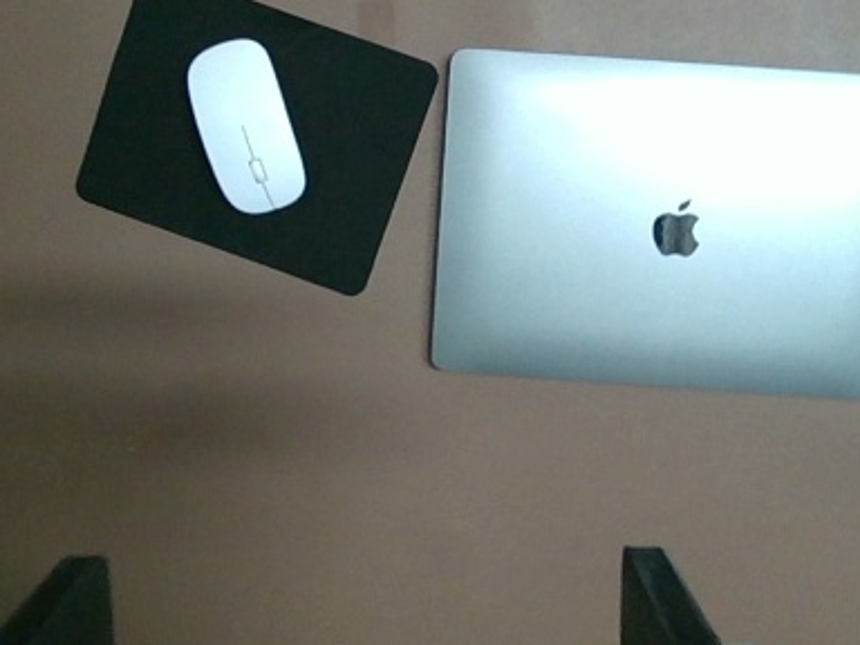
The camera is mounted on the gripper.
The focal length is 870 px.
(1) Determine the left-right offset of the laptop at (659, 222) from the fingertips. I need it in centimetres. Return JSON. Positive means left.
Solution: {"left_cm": -16.1}
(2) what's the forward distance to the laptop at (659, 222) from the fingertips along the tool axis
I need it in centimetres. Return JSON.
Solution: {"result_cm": 40.3}
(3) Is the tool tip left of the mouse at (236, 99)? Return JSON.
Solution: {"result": false}
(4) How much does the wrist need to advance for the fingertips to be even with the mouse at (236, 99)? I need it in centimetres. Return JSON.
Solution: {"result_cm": 39.6}
